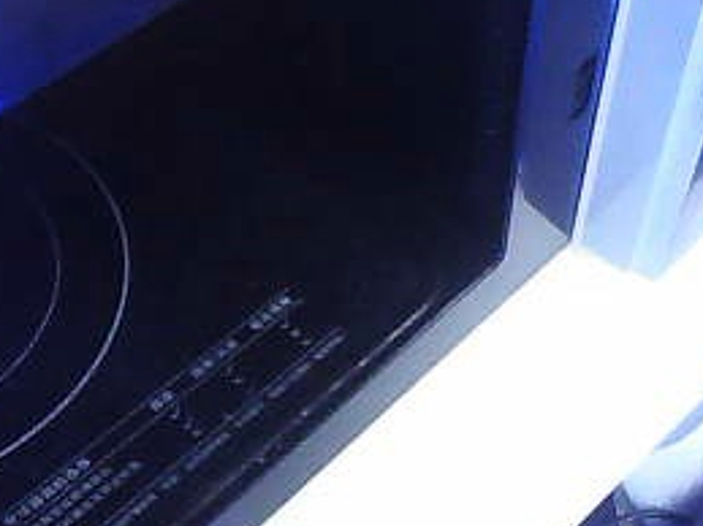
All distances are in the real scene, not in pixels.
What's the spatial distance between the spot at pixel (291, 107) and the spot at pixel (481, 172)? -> 92 mm
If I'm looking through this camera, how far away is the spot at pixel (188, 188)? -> 436 mm
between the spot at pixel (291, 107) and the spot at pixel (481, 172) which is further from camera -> the spot at pixel (291, 107)
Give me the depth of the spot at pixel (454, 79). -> 366 mm
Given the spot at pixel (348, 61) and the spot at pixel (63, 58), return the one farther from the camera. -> the spot at pixel (348, 61)
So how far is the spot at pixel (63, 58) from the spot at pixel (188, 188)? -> 223 mm
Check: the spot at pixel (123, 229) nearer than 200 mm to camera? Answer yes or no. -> no
